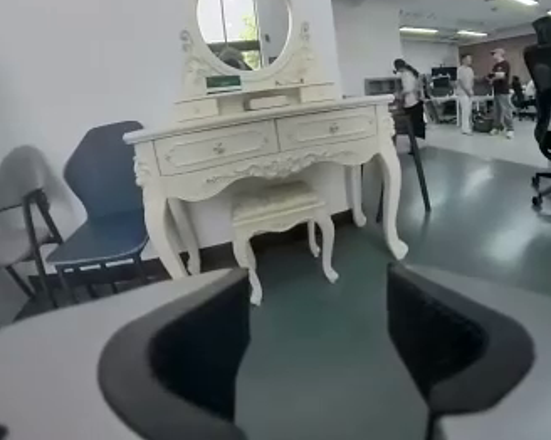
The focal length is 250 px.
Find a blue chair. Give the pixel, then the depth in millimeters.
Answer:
(99, 207), 959 millimeters

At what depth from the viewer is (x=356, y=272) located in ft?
3.341

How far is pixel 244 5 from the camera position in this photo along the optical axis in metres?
0.824

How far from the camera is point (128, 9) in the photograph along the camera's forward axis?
0.724 meters

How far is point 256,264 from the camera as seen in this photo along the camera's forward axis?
1202mm

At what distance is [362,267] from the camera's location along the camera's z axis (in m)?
1.034

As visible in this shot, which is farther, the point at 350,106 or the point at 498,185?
the point at 498,185

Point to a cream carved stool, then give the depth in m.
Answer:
(279, 214), 0.845 m

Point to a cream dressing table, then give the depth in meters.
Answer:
(264,141), 0.743 meters

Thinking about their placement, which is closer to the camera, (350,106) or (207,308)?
(207,308)

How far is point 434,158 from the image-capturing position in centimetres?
208.3

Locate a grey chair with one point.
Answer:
(9, 224)

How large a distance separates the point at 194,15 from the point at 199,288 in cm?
111.3

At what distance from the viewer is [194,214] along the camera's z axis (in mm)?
1164

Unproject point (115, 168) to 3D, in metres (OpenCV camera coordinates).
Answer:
(-0.640, -0.171, 0.936)

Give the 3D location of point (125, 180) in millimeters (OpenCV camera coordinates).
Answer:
(-602, -131, 961)

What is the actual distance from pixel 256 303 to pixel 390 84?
3.359 meters

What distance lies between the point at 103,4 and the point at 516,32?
251.35 inches

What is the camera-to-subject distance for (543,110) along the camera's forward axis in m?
0.792

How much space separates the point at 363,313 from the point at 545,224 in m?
1.012

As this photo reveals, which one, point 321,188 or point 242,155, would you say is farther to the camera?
point 321,188
